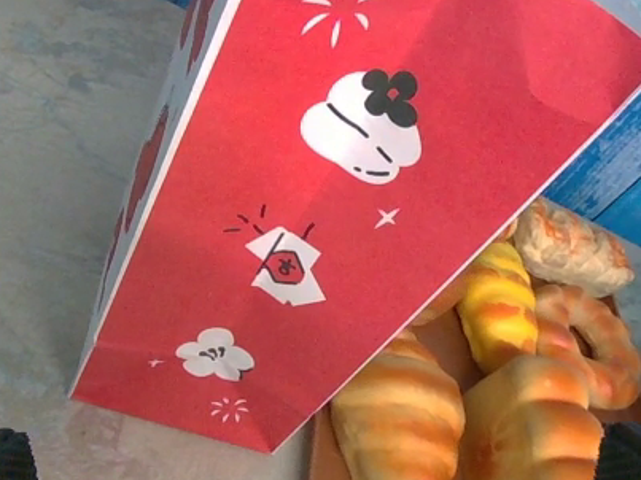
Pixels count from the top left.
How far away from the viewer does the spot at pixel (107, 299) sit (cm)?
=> 24.6 cm.
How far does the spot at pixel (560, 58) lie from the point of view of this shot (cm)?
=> 16.1 cm.
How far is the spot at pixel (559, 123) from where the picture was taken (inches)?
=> 6.7 in.
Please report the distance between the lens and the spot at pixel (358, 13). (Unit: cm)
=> 16.6 cm.
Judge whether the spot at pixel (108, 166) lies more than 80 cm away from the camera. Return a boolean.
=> False
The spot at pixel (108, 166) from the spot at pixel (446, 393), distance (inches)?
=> 10.0 in.
